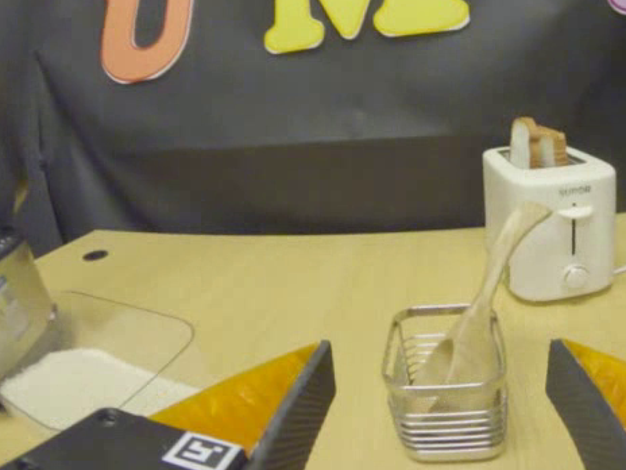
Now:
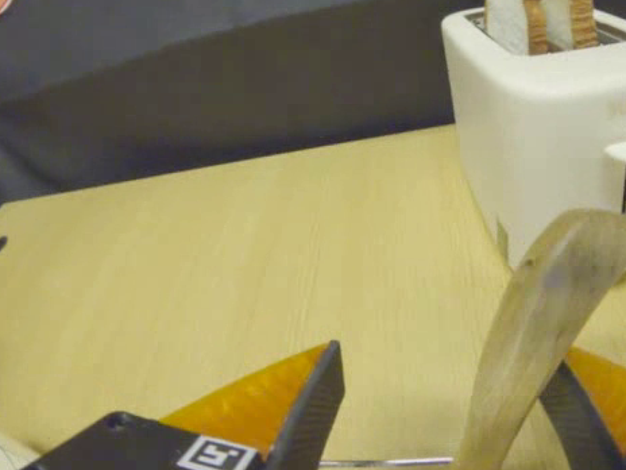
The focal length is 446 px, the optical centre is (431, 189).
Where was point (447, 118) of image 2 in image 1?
[481, 222]
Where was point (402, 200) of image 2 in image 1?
[445, 263]
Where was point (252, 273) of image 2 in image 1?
[340, 291]
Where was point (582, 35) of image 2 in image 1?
[559, 161]
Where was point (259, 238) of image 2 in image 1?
[345, 275]
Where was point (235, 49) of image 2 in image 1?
[344, 155]
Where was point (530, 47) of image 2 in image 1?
[530, 167]
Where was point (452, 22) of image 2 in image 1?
[489, 153]
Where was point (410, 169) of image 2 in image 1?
[452, 249]
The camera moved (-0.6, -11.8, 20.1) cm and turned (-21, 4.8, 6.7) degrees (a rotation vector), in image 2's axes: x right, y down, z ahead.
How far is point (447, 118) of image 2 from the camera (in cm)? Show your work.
In image 1: (481, 222)
Lens distortion: too large to triangulate
Estimated depth ≈ 49.4 cm
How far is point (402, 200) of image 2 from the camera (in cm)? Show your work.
In image 1: (445, 263)
Lens distortion: too large to triangulate
Estimated depth ≈ 39.9 cm
